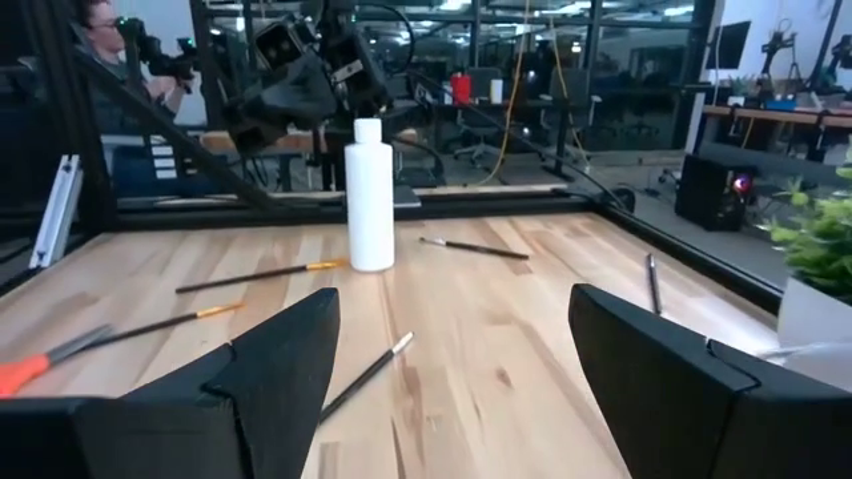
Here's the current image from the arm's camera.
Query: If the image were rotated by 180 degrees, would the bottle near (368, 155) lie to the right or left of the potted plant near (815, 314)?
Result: right
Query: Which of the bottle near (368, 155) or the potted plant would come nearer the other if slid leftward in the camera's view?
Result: the potted plant
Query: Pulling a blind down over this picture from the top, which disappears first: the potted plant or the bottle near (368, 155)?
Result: the bottle
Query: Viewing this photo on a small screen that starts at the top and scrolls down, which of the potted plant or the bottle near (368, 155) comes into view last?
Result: the potted plant
